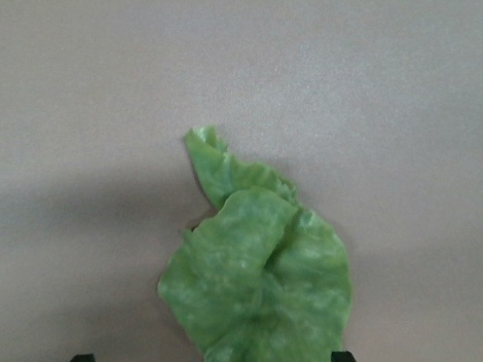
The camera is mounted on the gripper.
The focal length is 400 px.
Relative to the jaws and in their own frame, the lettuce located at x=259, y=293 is 2.1 centimeters right, 1.4 centimeters up and 4.1 centimeters forward.
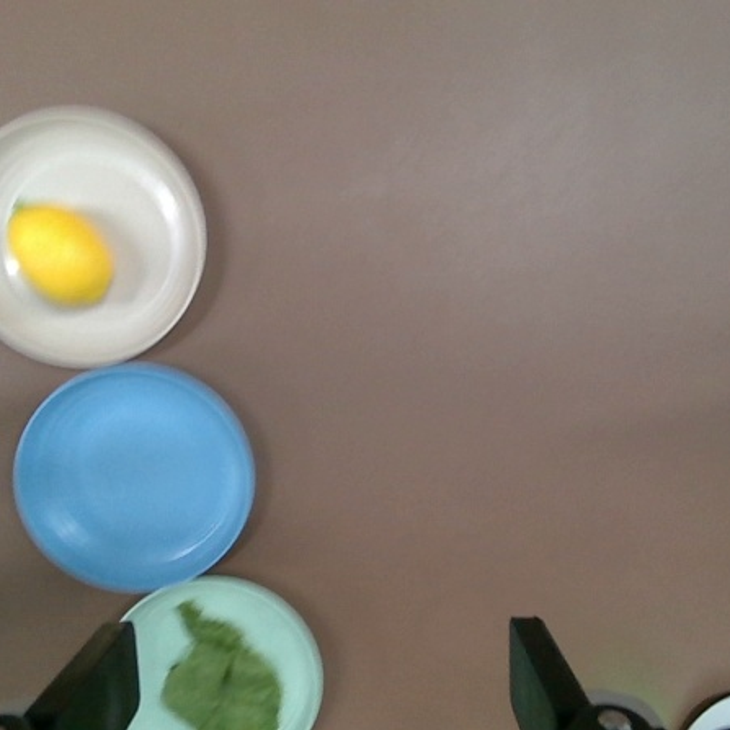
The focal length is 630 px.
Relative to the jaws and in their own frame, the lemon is 22.0 centimeters left, 12.7 centimeters up and 33.6 centimeters forward.
